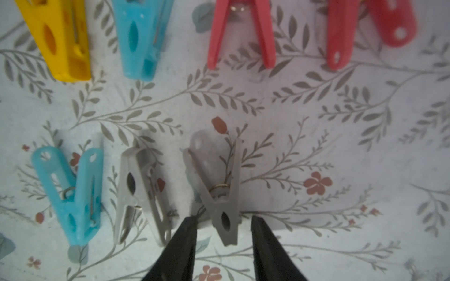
[request] If the red clothespin located at (266, 36) and the teal-blue clothespin located at (141, 16) exchange spots in this image, where does the red clothespin located at (266, 36) sit relative to the teal-blue clothespin located at (141, 16), left or right? Format: JSON
[reply] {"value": "left"}
[request] Which side of the teal-blue clothespin located at (141, 16), left or right as the camera sees it, would you poke so that it slides farther from the red clothespin located at (266, 36)? Format: JSON
[reply] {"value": "right"}
